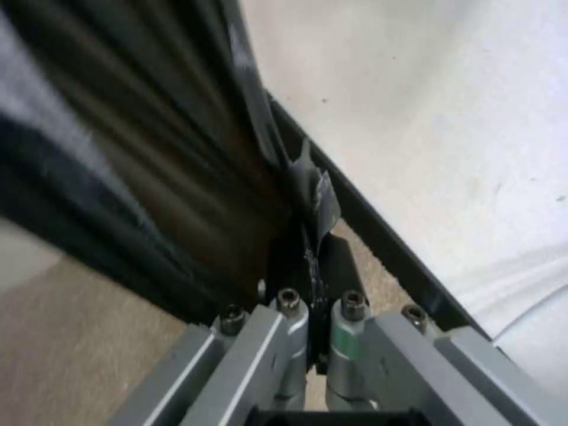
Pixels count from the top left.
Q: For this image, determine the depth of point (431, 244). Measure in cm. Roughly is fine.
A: about 43 cm
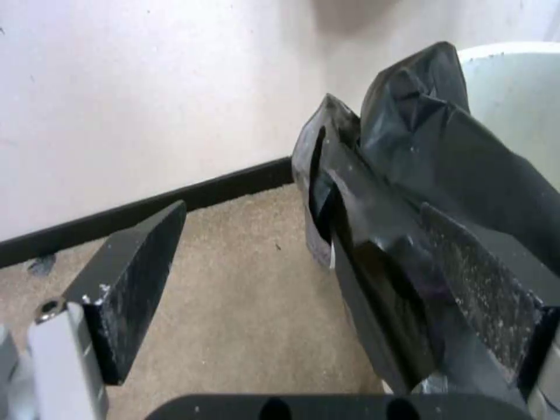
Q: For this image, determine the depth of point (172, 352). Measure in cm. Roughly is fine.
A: about 50 cm
